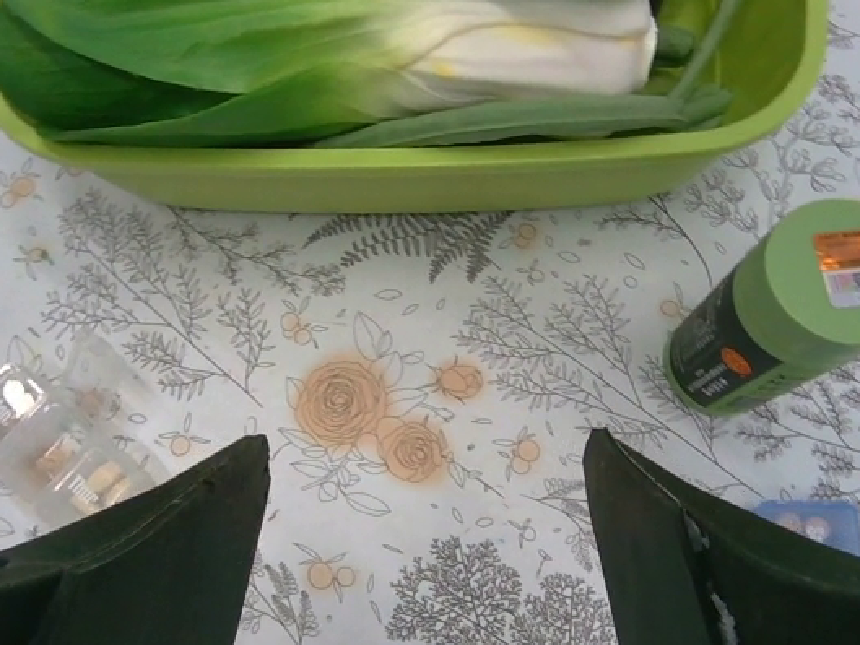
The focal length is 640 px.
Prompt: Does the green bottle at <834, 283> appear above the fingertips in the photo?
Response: Yes.

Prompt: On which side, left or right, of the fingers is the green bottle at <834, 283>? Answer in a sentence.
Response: Relative to the end effector, the green bottle at <834, 283> falls on the right.

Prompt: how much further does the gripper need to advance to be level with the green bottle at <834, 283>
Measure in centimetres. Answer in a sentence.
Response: Depth-wise, along the approach, the green bottle at <834, 283> lies in front of the fingers by 6.2 centimetres.

